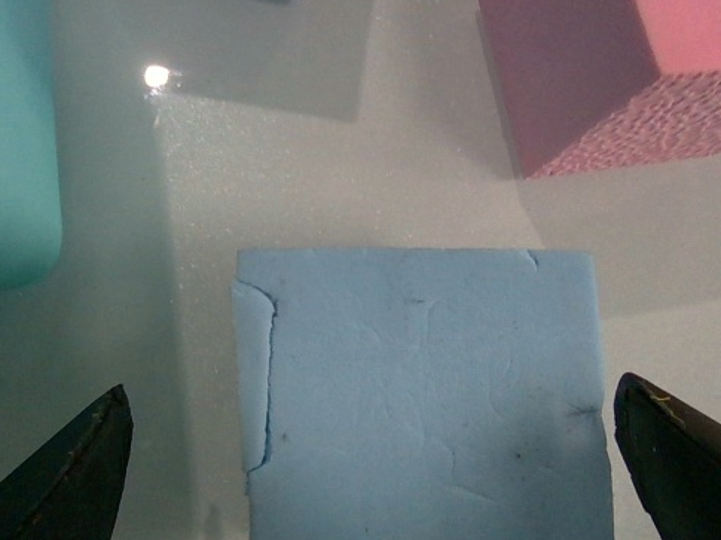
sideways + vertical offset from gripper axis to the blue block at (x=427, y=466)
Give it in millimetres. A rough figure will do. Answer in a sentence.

For the TCP to aim directly at the blue block at (x=427, y=466), the required in-plane correction is 10 millimetres to the right and 2 millimetres down.

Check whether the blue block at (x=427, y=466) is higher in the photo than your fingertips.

No.

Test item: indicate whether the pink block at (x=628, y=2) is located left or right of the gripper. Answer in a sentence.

In the photo, the pink block at (x=628, y=2) is found to the right of the gripper.

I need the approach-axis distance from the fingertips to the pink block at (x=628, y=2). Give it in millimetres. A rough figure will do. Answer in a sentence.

To be level with the pink block at (x=628, y=2), the gripper must still advance 42 millimetres.

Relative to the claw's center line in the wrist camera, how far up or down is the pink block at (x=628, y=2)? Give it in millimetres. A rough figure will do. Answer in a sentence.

In the gripper frame, the vertical correction needed to align with the pink block at (x=628, y=2) is 55 millimetres up.

